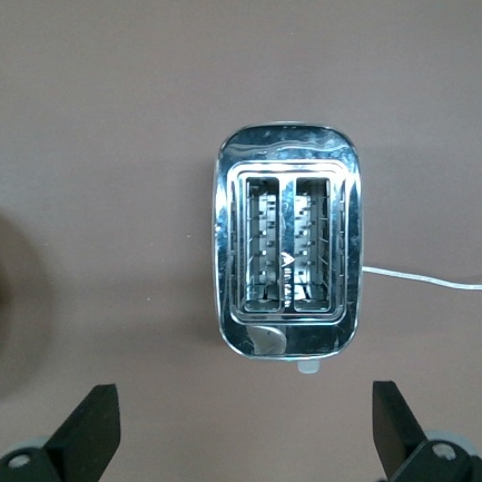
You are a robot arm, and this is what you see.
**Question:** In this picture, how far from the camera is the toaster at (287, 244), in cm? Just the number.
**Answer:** 44.6

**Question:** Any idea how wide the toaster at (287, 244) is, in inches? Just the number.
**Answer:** 6.1

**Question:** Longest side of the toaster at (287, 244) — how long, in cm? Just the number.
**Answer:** 24.4

